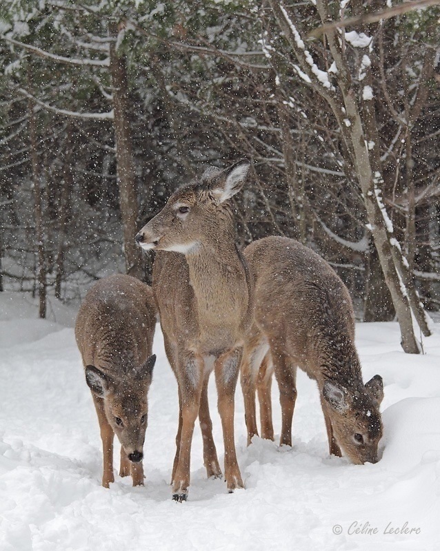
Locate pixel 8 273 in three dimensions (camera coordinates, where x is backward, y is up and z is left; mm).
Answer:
(-39562, 67, 5858)

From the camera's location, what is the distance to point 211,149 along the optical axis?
1296 inches

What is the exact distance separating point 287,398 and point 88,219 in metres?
25.2

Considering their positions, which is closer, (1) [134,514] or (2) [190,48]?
(1) [134,514]

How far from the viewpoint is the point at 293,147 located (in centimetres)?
2514

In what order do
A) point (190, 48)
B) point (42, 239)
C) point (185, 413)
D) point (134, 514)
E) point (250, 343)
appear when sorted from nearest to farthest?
1. point (134, 514)
2. point (185, 413)
3. point (250, 343)
4. point (190, 48)
5. point (42, 239)

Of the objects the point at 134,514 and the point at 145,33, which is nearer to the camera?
the point at 134,514

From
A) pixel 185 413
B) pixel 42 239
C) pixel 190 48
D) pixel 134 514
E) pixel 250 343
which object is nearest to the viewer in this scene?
pixel 134 514

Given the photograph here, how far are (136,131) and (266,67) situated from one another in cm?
1088

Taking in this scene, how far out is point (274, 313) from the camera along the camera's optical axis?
49.5 ft

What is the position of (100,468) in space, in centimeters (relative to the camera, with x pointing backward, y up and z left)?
(-1409, -191, 118)

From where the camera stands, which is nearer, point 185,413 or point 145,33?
point 185,413

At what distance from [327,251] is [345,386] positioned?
677 inches

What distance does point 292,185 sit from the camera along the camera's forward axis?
25172 mm

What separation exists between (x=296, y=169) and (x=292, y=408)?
42.4 ft

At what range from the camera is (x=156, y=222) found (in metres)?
11.9

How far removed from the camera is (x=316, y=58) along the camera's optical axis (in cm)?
2650

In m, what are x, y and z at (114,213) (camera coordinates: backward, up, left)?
(-40.16, 1.74, 2.96)

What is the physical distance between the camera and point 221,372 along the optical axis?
12.2m

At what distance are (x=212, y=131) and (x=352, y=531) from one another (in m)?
23.1

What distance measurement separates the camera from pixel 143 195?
119 feet

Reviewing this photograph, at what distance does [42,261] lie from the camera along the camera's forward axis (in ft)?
112

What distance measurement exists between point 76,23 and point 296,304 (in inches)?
587
